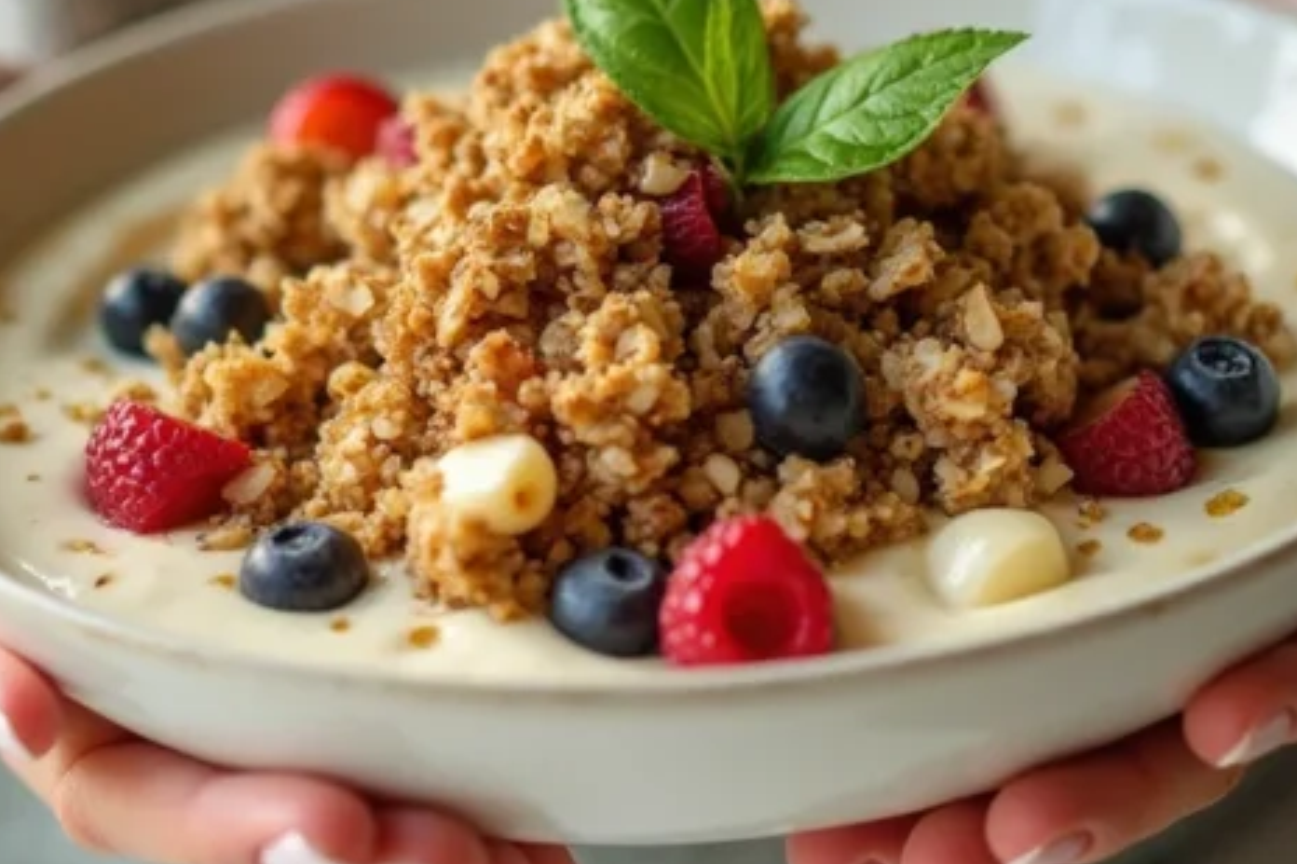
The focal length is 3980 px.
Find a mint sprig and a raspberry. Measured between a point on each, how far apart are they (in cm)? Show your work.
Mint sprig: pixel (725, 62), depth ≈ 53.1 cm
Raspberry: pixel (744, 599), depth ≈ 47.6 cm
Gap across the image ≈ 6.8 cm
Depth gap = 53.1 − 47.6 = 5.5 cm
Distance = √(gap across the image² + depth gap²) = √(6.8² + 5.5²) = 8.7 cm
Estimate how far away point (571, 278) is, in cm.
51.8
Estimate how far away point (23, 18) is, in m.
0.690
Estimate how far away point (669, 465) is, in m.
0.504
